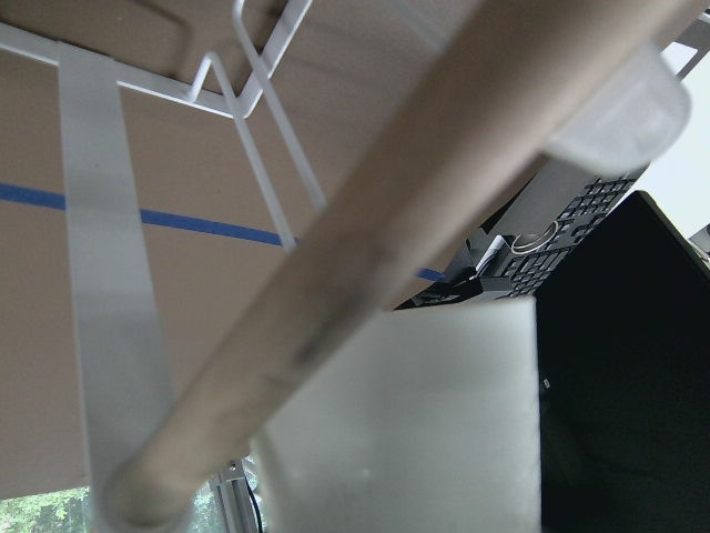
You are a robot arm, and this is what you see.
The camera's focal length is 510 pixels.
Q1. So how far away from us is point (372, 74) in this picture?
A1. About 9.9 inches

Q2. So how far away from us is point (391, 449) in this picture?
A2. About 4.3 inches

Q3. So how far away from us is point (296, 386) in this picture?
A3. About 2.8 inches

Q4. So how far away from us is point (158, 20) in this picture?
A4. About 7.7 inches

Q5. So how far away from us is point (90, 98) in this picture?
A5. About 7.0 inches

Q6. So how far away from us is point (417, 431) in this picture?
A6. About 4.3 inches

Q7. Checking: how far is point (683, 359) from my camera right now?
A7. About 14.0 inches

